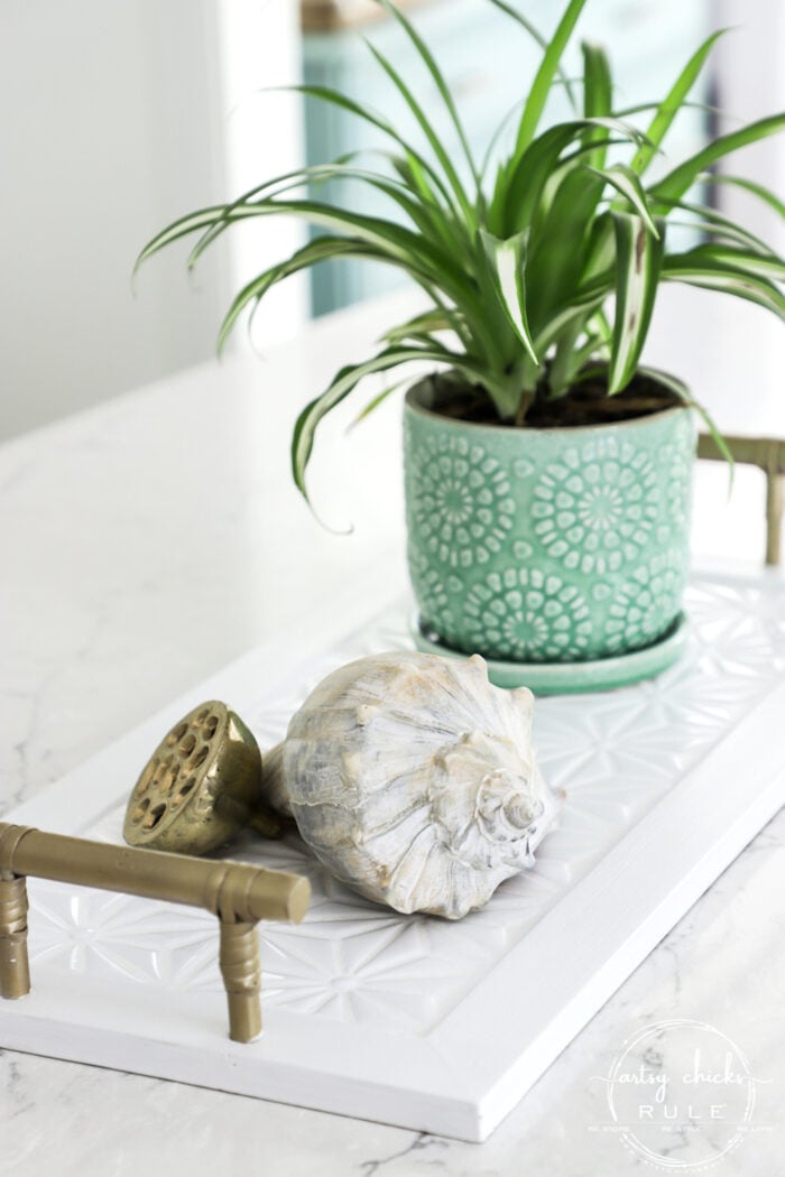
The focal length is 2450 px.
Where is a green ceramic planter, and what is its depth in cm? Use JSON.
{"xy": [547, 533], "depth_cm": 110.2}
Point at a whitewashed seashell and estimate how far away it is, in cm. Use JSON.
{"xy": [415, 781], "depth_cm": 92.4}
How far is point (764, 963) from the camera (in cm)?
93.4
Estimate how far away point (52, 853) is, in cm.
87.8
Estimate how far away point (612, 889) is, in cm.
95.1
